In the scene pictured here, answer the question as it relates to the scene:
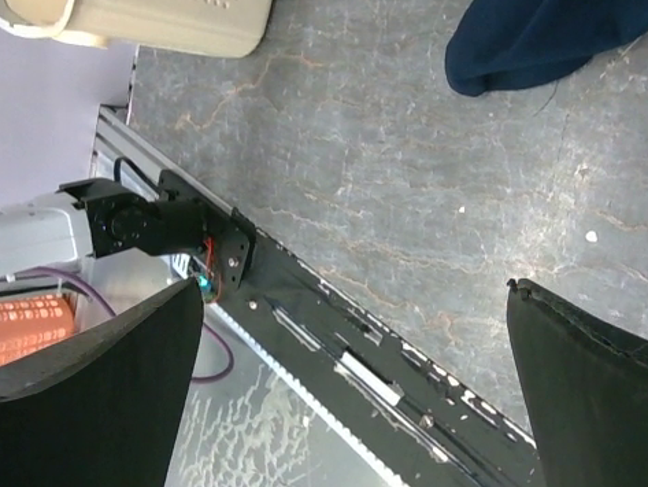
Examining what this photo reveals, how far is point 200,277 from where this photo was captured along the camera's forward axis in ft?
2.153

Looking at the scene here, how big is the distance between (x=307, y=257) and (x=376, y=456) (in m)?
0.195

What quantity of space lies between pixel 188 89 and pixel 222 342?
12.05 inches

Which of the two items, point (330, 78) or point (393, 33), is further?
point (330, 78)

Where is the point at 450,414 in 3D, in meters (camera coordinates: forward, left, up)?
(0.427, -0.102, -0.138)

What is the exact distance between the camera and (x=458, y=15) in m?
0.393

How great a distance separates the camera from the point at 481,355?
40.3cm

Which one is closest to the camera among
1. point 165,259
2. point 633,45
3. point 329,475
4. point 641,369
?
point 641,369

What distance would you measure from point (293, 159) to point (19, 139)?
464mm

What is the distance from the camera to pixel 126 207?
537 mm

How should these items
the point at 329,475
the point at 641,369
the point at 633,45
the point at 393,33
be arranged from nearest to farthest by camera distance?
the point at 641,369 < the point at 633,45 < the point at 393,33 < the point at 329,475

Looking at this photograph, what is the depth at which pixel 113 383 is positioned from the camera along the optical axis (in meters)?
0.098

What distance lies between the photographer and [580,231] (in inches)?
13.53

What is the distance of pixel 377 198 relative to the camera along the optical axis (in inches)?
18.22

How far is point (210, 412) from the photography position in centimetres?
67.0

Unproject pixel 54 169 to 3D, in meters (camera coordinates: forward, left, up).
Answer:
(0.821, 0.403, 0.111)

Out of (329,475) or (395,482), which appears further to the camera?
(329,475)

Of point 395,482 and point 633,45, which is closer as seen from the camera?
point 633,45

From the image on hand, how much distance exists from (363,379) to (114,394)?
1.340ft

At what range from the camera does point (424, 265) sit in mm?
433

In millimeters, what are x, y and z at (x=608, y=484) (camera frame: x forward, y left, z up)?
(88, -48, -41)

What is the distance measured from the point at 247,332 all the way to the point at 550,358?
51.3 centimetres

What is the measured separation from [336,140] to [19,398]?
436 millimetres
